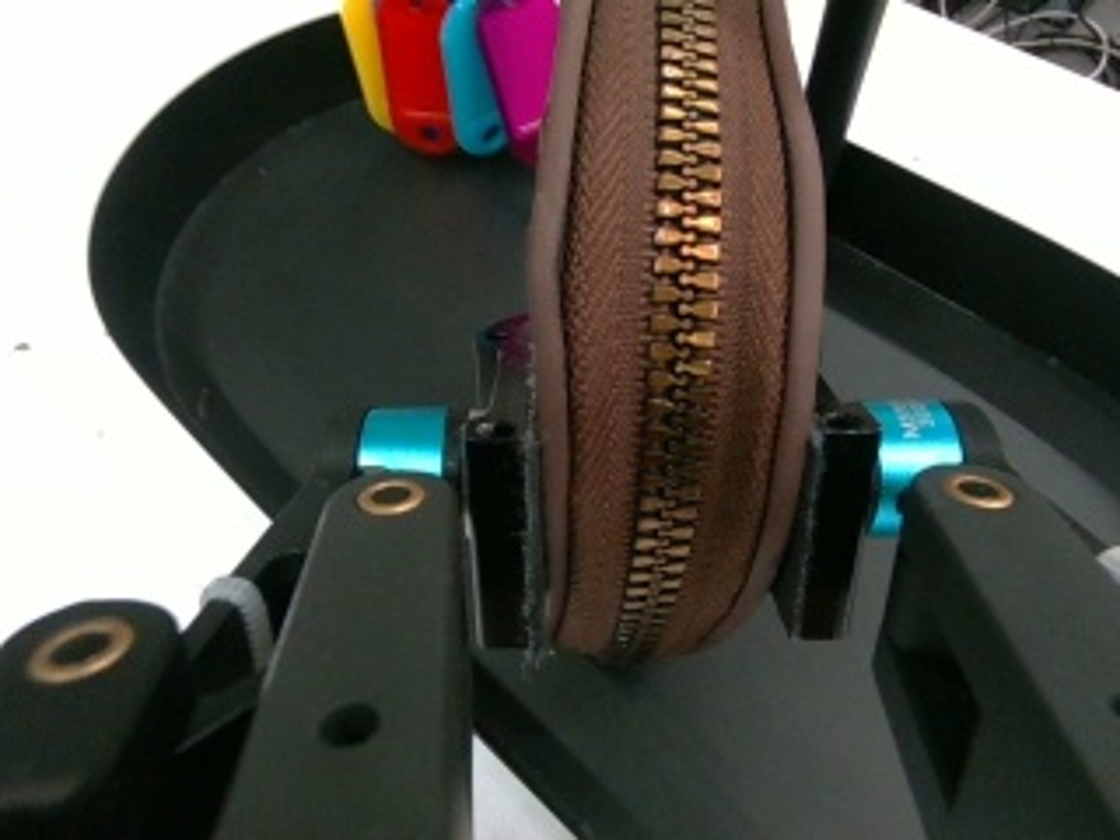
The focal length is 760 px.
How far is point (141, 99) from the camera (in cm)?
25.5
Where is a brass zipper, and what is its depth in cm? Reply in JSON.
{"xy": [687, 166], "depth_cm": 7.7}
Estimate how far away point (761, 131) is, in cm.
7.9
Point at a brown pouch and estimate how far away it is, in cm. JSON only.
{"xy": [677, 236], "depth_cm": 7.7}
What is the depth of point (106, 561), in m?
0.167
